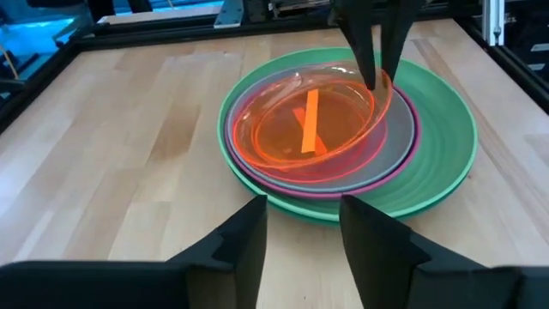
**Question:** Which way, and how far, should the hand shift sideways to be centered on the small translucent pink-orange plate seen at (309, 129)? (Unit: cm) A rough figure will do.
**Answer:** Right: 2 cm.

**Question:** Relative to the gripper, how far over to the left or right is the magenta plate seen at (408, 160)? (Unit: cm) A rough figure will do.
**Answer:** Right: 10 cm.

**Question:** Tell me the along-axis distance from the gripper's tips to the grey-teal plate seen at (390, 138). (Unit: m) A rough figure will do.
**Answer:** 0.16 m.

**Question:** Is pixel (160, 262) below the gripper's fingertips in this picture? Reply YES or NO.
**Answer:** YES.

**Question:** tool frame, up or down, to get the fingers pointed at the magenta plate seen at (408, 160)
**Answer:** Down.

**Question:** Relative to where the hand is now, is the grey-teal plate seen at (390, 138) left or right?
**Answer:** Right.

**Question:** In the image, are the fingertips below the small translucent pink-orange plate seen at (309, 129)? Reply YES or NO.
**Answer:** YES.

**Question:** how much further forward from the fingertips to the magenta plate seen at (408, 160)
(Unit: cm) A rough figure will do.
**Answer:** 13 cm.

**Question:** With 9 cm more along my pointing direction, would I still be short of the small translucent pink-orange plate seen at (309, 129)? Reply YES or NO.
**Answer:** YES.

